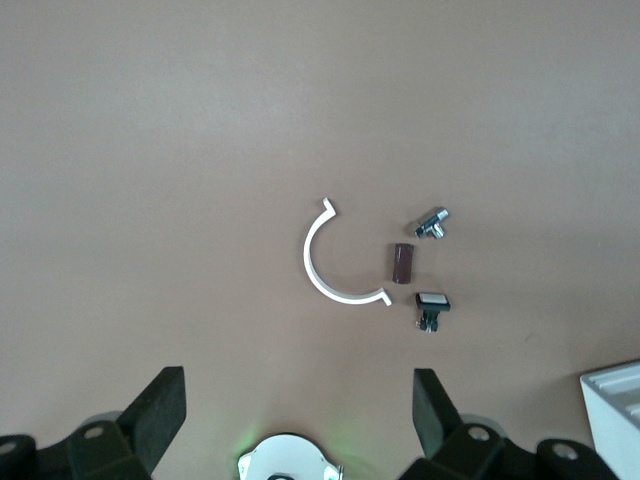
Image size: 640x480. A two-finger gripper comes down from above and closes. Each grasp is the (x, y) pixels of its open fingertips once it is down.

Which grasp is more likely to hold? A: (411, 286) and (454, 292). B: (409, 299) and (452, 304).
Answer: B

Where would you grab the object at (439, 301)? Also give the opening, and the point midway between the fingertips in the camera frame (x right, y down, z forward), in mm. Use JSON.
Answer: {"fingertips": [[407, 308], [453, 311]], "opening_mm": 76, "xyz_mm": [177, 108, 639]}

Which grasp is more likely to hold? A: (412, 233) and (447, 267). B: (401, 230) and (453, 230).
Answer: B

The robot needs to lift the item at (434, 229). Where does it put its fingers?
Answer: [[423, 211], [443, 240]]

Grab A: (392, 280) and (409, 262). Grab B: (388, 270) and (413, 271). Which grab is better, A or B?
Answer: B

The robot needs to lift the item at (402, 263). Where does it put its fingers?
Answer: [[387, 261], [416, 262]]

